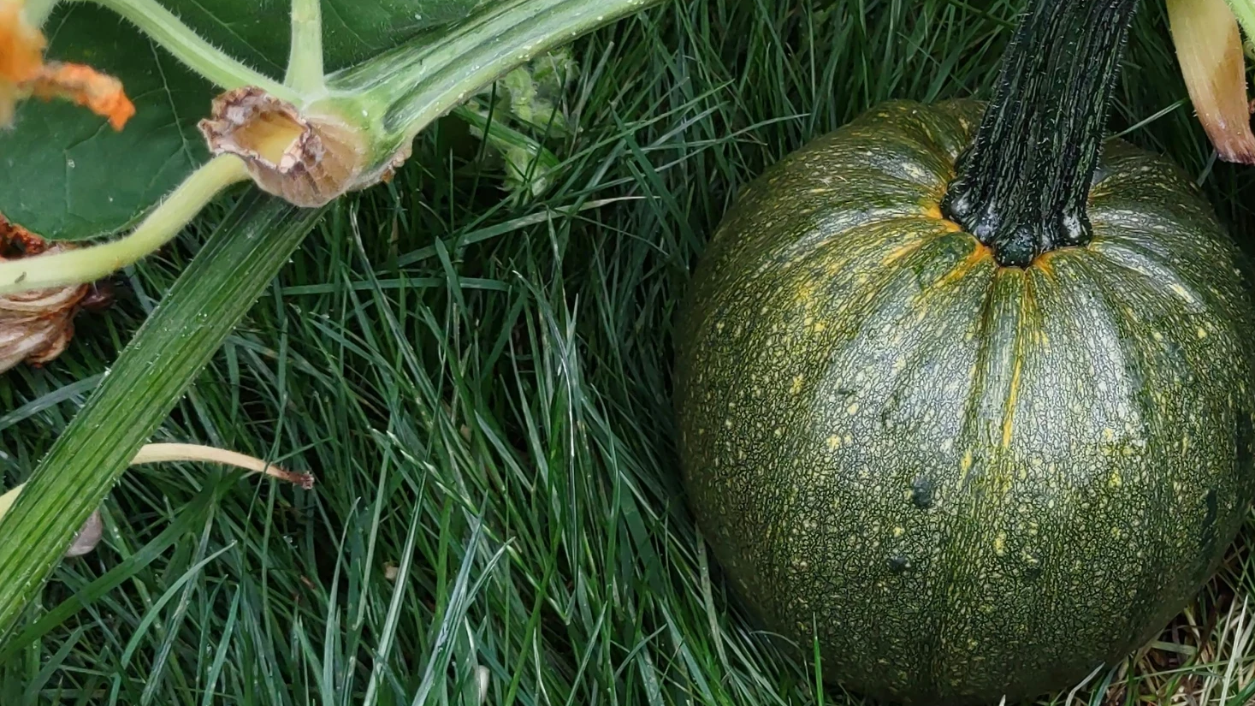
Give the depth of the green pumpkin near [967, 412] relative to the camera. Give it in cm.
82
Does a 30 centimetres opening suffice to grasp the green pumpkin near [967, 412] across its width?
yes
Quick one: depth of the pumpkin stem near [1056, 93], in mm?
812
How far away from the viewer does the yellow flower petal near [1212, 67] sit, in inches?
32
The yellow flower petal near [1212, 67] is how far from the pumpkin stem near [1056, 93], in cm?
5
